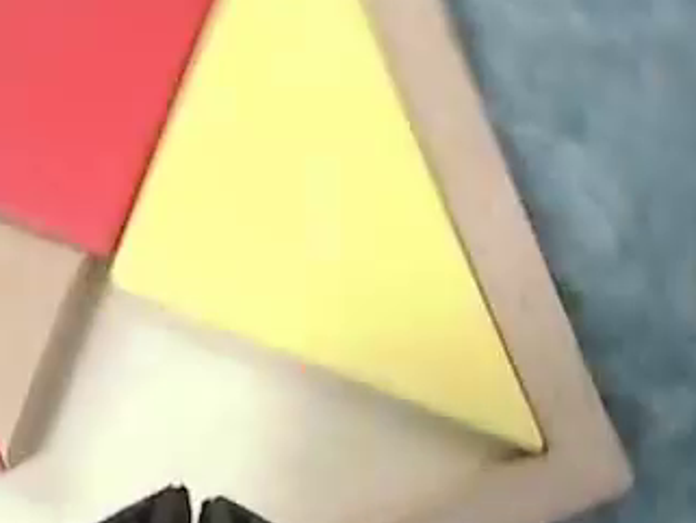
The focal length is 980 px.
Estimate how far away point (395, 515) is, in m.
0.15
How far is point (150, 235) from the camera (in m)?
0.14
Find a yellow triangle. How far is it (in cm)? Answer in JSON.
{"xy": [291, 228], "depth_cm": 14.3}
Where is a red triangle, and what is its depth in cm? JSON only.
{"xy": [7, 72], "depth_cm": 14.2}
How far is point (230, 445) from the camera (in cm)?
15.0
